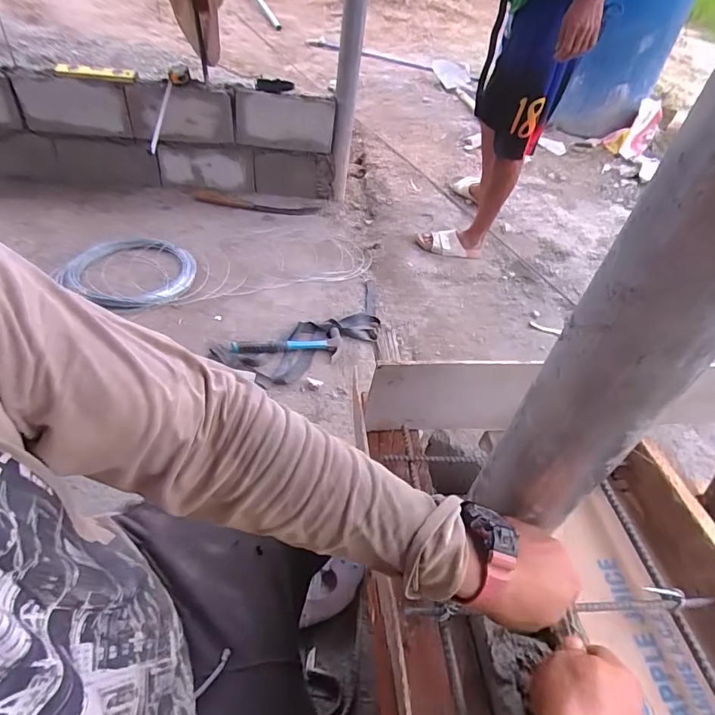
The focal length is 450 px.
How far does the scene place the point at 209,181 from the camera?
159.9cm

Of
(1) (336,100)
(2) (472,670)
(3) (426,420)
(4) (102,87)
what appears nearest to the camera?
(2) (472,670)

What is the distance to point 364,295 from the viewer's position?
4.925 feet

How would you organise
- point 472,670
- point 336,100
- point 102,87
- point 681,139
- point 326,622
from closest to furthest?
point 681,139 → point 472,670 → point 326,622 → point 102,87 → point 336,100

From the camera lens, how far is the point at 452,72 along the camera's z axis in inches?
95.02

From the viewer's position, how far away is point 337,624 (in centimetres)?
82.2

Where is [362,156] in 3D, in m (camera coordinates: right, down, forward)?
(0.019, -0.900, 1.943)

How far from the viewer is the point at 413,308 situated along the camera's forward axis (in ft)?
4.851

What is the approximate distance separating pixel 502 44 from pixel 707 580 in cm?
137.6

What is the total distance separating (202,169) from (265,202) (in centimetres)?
25.3

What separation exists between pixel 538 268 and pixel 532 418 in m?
1.499

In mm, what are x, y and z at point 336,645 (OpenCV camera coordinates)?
(-37, 489, 791)

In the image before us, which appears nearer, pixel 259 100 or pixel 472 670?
pixel 472 670

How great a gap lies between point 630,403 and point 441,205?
1644 millimetres

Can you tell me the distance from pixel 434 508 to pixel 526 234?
170.7cm

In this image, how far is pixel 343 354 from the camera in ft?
4.063

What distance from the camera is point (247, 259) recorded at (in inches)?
56.57

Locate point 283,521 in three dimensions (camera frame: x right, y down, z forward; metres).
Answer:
(-0.058, 0.127, 0.354)

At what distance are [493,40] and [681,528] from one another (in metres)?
1.372

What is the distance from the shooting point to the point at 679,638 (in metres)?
0.485

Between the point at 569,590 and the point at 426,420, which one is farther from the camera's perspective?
the point at 426,420

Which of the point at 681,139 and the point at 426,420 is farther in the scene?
the point at 426,420

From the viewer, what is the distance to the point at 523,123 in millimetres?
1209
